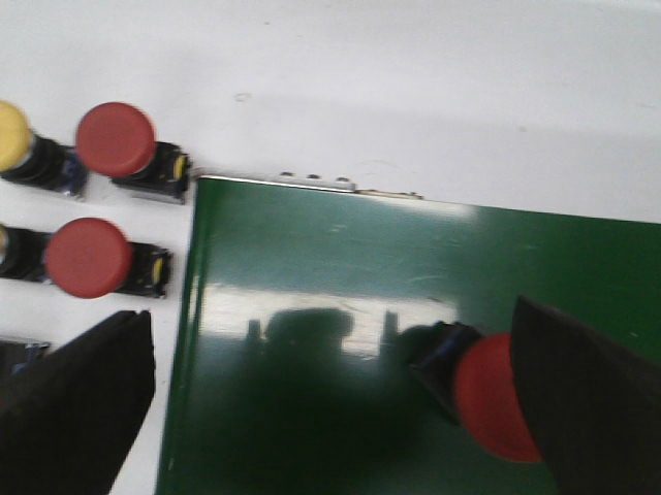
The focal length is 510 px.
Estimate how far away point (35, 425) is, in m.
0.064
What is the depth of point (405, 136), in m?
0.324
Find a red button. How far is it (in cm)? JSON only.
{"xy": [88, 253], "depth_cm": 23.2}
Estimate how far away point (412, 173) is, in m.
0.319
